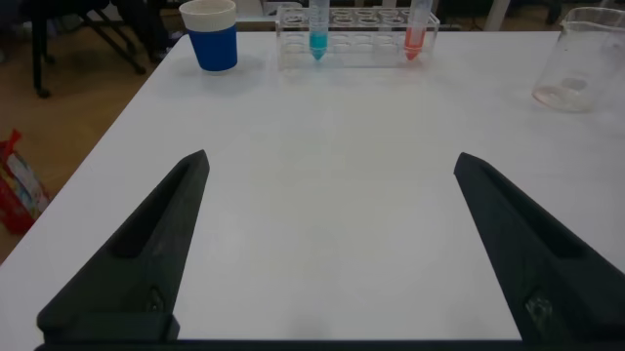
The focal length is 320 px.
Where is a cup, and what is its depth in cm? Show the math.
Position in the image: (209, 15)
Endpoints: (189, 36), (235, 35)
Size in the image = sqrt((235 - 189)**2 + (36 - 35)**2) = 46 px
Physical size ~ 6.4 cm
Depth = focal length * physical size / size in the image = 320 * 6.4 / 46 = 44.5 cm
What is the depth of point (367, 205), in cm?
29.5
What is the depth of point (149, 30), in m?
2.029
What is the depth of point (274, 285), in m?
0.238
